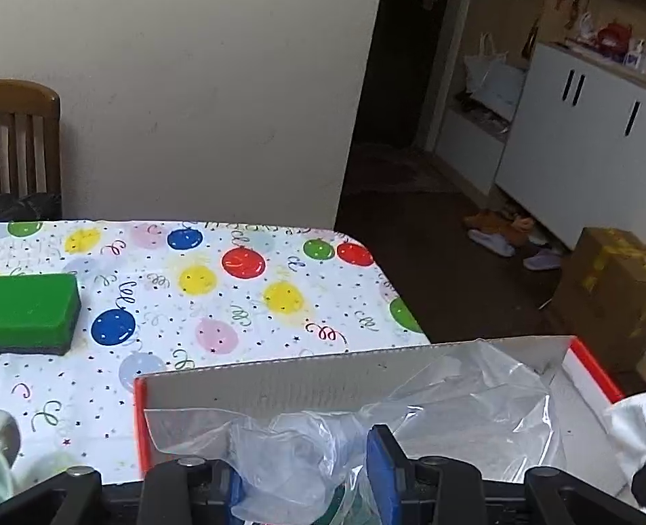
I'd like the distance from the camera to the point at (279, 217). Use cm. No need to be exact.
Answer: About 133 cm.
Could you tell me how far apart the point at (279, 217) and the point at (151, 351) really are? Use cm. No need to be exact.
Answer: About 98 cm.
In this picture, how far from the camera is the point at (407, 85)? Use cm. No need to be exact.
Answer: About 283 cm.
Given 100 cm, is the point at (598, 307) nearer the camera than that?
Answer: No.
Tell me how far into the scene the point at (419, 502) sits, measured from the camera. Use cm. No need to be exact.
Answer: About 9 cm.
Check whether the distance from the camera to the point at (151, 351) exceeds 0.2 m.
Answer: Yes.
